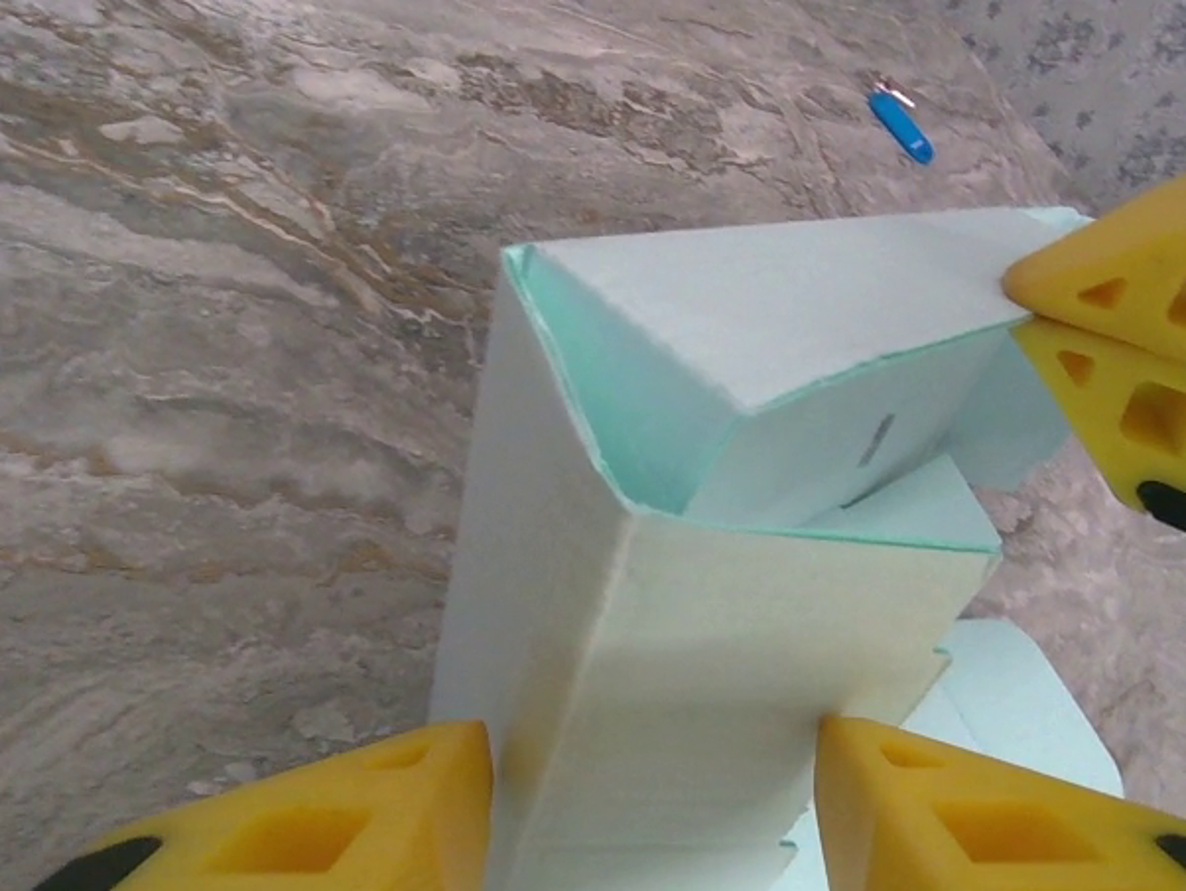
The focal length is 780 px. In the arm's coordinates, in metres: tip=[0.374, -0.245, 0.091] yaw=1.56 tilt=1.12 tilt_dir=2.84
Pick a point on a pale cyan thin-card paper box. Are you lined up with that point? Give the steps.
Pale cyan thin-card paper box: at (680, 586)
Spot straight below the gripper: (651, 765)
Gap right in the image: about -0.014 m (measured in the arm's xy plane; from this camera angle, the point appears right of the landing spot)
Gap up in the image: about 0.008 m
Image right, in the arm's axes = (cos(yaw), sin(yaw)) = (cos(1.56), sin(1.56)) = (0.011, 1.000)
Image up, in the arm's axes = (-sin(yaw), cos(yaw)) = (-1.000, 0.011)
Move = gap right * image right + gap up * image up = -0.014 * (0.011, 1.000) + 0.008 * (-1.000, 0.011) = (-0.008, -0.014) m
Goal = tip + move = (0.374, -0.245) + (-0.008, -0.014) = (0.366, -0.259) m
Length of the move = sqrt((-0.008)^2 + (-0.014)^2) = 0.016 m
Lined up (within 0.02 m)? 0.016 < 0.02, so yes
